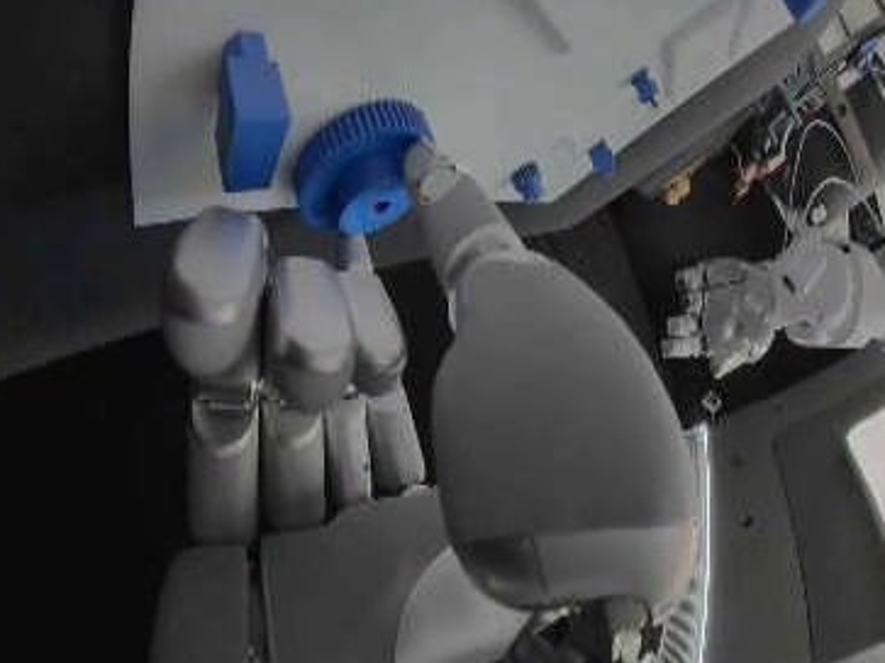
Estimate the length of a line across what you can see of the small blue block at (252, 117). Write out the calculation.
Actual size ≈ 3.1 cm
Endpoints: (252, 32), (252, 191)
Size in the image = 191 − 32 = 159 px
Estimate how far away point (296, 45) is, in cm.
7.3
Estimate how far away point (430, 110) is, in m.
0.126
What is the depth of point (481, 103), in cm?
13.6
